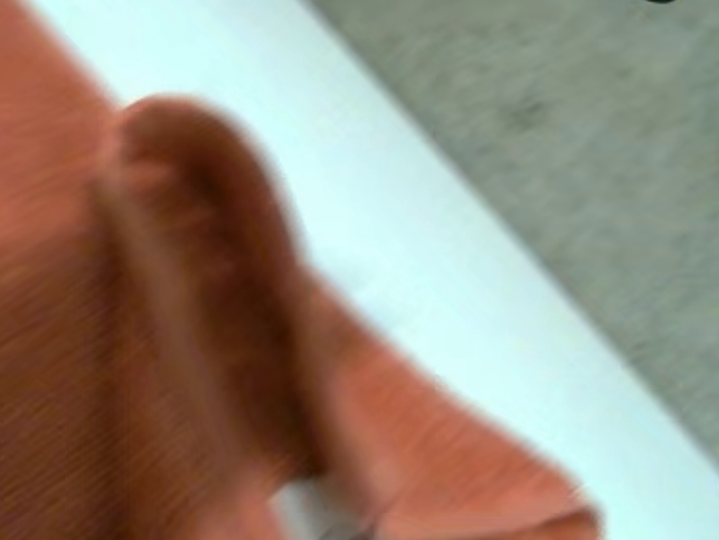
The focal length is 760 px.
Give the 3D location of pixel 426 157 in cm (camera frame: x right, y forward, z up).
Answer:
(5.0, 57.5, 8.5)

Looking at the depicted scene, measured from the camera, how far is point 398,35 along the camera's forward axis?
24.02 inches

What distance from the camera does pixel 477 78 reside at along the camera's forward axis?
594 mm

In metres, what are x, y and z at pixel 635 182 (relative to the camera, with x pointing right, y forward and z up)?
(0.202, 0.570, 0.065)

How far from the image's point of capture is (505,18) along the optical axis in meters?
0.574

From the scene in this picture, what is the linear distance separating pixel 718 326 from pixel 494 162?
20.2cm

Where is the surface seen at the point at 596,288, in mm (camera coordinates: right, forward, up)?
(182, 601, -13)

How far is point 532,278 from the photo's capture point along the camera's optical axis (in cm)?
57.4

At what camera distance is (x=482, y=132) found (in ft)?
1.981

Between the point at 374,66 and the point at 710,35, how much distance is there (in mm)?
247

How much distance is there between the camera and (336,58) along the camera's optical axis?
0.578 metres

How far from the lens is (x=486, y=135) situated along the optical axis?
60.3 centimetres

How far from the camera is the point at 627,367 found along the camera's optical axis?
1.961 ft

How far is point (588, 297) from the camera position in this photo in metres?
0.603

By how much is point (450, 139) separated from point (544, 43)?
4.04 inches
